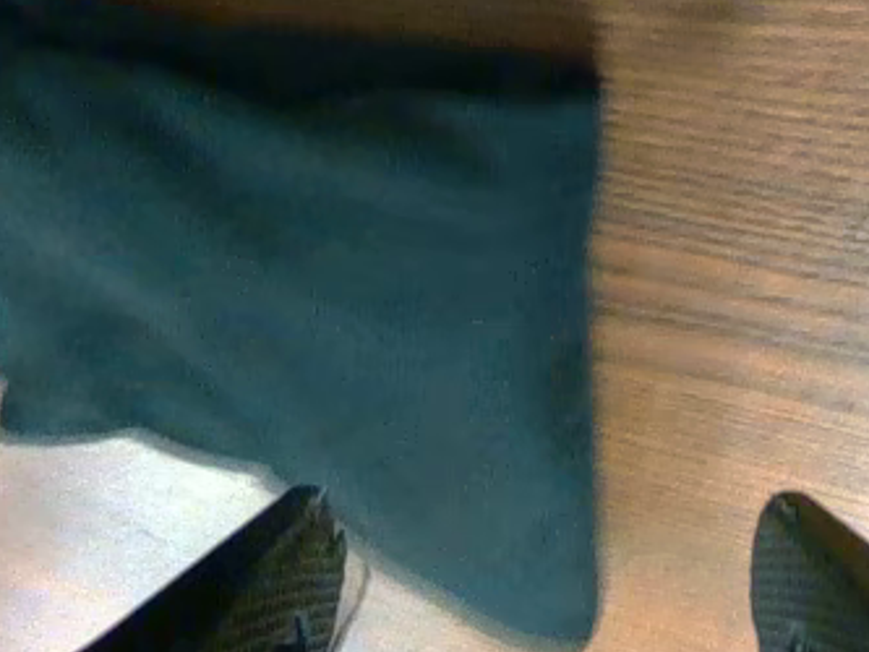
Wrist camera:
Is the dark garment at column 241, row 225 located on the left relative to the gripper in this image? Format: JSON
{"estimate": true}
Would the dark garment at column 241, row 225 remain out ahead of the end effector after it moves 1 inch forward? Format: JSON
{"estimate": true}
